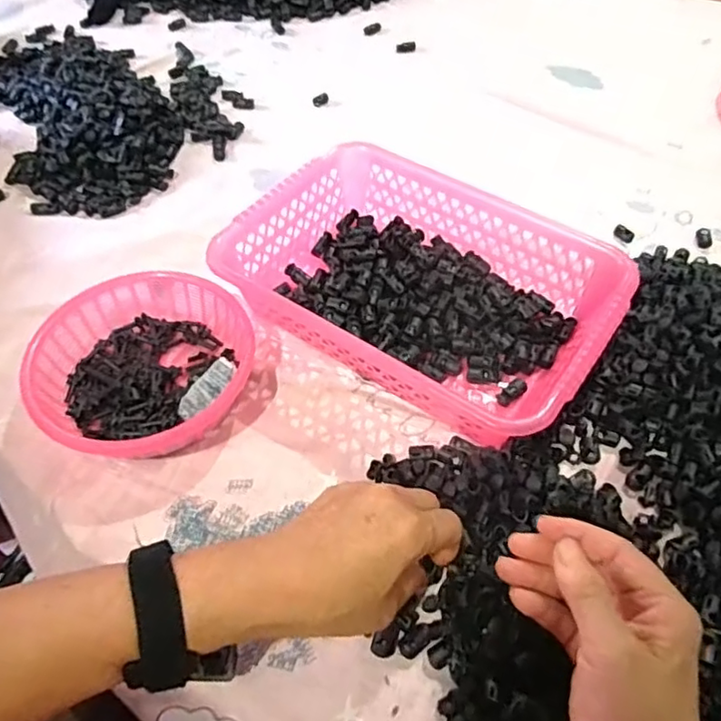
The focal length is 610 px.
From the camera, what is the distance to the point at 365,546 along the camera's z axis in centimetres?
32.9

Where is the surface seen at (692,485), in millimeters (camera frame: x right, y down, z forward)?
(240, 90, 441)

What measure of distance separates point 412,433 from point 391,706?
191mm

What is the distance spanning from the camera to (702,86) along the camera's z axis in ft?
2.613

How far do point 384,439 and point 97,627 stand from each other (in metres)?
0.248

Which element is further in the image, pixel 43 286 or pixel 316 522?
pixel 43 286

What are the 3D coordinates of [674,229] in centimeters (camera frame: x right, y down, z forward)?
(32.4, -13.6, 63.2)

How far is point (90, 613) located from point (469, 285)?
1.294 feet

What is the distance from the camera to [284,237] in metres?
0.565

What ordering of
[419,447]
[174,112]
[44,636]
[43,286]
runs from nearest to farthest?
[44,636] → [419,447] → [43,286] → [174,112]

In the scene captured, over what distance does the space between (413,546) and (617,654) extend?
0.109 meters

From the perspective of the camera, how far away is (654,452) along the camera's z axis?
0.472 m

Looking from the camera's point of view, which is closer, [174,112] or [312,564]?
[312,564]

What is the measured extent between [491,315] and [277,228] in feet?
0.678

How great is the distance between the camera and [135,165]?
2.181 feet

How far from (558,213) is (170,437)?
46.2 cm

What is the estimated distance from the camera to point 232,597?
30.1 cm

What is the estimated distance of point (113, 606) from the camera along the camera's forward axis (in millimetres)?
291

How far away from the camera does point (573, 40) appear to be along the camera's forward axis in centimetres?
89.1

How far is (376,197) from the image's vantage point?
24.04 inches

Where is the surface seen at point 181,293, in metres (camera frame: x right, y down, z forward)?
(-0.159, -0.059, 0.543)

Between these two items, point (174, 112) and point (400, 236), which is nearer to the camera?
point (400, 236)

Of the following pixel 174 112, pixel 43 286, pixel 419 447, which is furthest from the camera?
pixel 174 112
